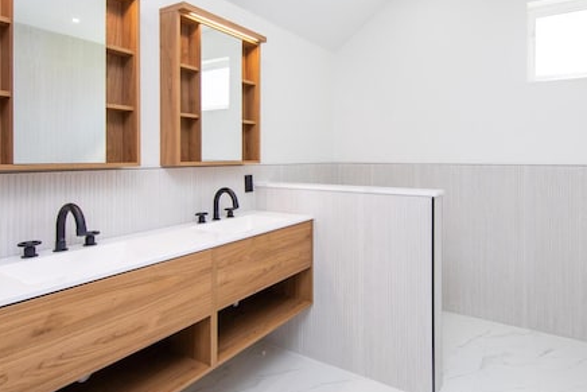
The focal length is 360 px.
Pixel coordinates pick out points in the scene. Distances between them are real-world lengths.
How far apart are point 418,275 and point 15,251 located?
173cm

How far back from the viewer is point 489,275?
2.67 metres

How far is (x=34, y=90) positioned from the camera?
4.73ft

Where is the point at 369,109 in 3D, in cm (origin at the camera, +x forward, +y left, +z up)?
(316, -70, 78)

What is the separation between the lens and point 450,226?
111 inches

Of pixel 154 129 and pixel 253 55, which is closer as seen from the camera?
pixel 154 129

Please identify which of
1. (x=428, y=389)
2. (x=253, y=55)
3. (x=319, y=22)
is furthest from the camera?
(x=319, y=22)

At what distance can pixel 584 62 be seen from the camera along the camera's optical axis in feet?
7.44

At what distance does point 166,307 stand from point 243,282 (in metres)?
0.40

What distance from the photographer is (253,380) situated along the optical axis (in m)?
2.13

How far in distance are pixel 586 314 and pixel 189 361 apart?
2.46 meters

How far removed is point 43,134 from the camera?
148 cm

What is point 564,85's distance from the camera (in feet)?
7.32

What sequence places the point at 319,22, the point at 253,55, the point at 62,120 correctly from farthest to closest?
the point at 319,22, the point at 253,55, the point at 62,120

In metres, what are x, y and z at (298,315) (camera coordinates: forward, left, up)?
(2.35, -0.05, -0.73)

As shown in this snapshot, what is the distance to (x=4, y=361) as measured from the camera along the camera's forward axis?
105cm

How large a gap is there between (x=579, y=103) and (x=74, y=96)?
2.88 meters

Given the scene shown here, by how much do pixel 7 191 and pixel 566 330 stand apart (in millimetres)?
3194

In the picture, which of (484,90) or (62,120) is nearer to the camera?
(62,120)

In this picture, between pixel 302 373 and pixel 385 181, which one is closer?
pixel 302 373

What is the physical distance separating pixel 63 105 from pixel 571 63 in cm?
304

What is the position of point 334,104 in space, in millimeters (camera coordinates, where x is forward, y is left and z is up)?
(3372, -405, 881)

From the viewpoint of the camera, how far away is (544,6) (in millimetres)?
2363
